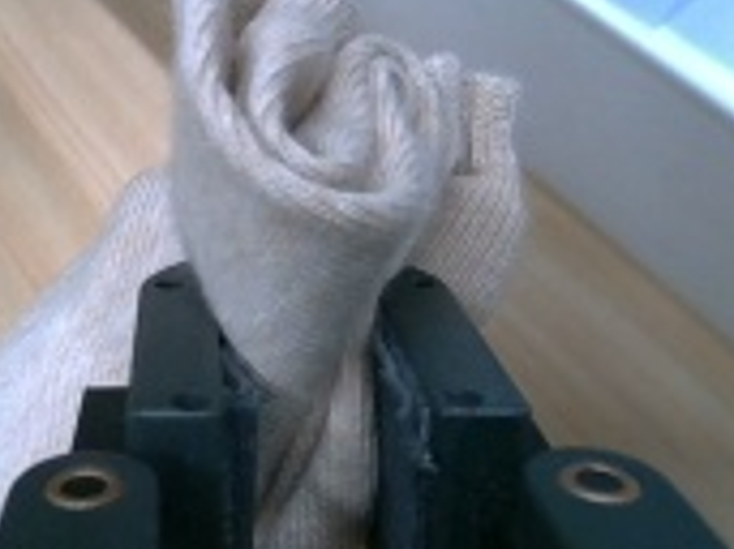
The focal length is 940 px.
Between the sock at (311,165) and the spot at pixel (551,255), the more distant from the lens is the spot at pixel (551,255).
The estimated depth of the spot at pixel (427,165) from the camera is 3.3 in.
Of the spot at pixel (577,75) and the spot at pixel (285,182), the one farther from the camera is the spot at pixel (577,75).
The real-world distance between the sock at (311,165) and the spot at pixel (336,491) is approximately 1.2 in.
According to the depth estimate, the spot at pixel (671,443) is 8.0 in from the camera.
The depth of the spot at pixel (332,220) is 3.0 in.
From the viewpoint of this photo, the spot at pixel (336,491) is 3.5 in away.
